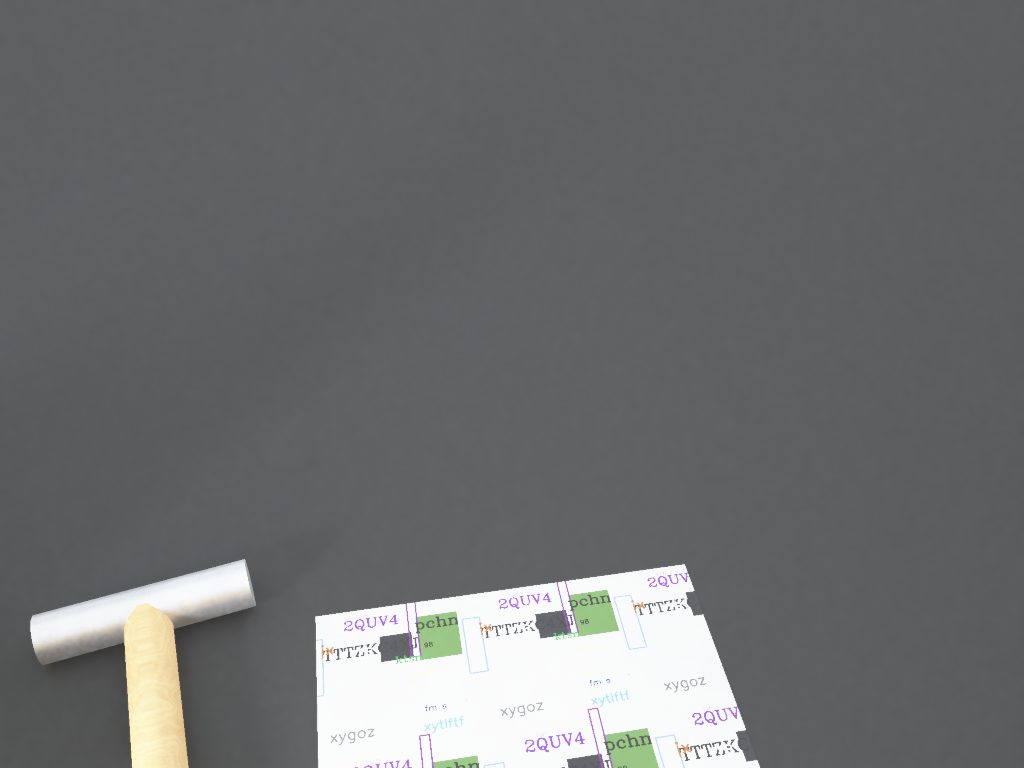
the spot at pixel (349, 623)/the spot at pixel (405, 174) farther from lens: spot at pixel (405, 174)
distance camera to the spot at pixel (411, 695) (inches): 19.9
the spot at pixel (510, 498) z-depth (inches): 23.9
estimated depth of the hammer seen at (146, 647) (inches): 19.7
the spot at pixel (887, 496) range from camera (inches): 23.8
